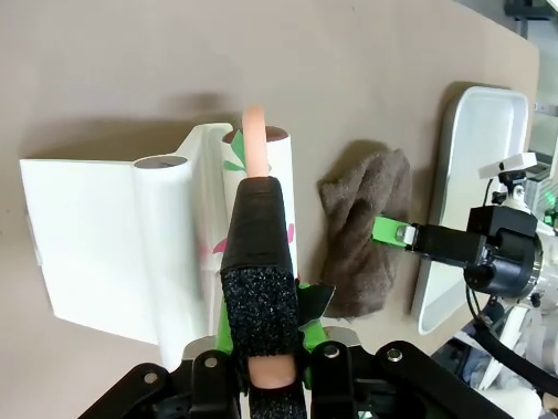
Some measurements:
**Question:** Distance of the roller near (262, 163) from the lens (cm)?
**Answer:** 16.8

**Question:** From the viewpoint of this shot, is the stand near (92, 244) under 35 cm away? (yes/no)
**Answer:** yes

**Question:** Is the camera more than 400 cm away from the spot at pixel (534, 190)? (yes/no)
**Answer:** no

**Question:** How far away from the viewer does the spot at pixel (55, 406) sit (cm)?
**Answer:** 24.3

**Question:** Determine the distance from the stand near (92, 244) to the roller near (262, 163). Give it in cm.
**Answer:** 10.1

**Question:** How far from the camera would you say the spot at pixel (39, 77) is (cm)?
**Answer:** 18.1

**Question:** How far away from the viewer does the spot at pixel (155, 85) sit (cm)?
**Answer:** 22.7

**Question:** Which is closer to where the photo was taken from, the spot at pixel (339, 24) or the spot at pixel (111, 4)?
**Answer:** spot at pixel (111, 4)

